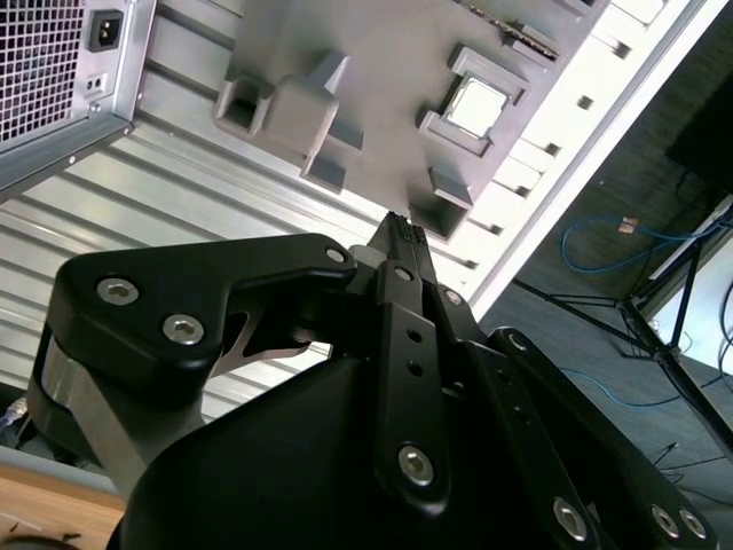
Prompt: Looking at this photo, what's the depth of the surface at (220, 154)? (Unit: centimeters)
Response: About 37.0 cm.

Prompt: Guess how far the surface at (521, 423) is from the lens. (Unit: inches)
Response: About 3.2 in.

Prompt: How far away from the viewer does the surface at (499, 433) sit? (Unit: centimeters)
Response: About 7.8 cm.

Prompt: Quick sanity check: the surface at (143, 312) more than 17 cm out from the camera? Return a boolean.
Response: False

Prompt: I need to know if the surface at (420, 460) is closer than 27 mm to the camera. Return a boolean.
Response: False

